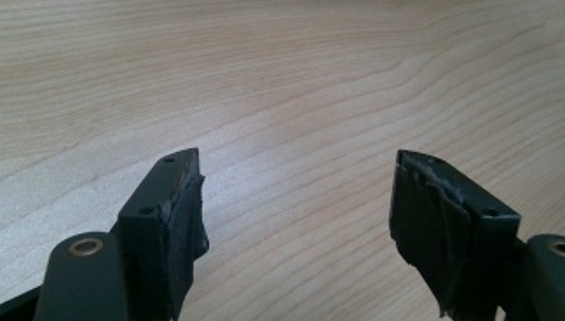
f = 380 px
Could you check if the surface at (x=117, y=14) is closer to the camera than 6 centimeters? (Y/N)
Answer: N
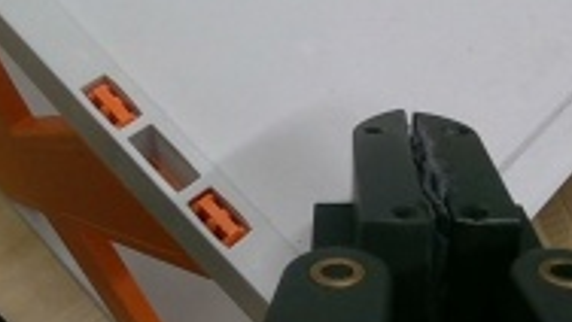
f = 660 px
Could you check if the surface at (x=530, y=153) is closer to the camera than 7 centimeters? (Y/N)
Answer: N
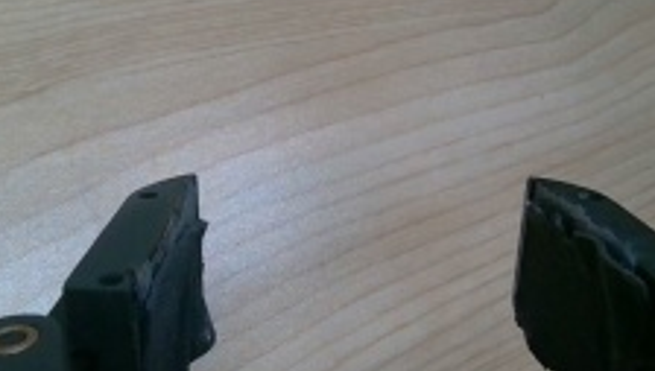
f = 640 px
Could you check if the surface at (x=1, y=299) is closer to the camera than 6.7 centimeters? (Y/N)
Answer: N
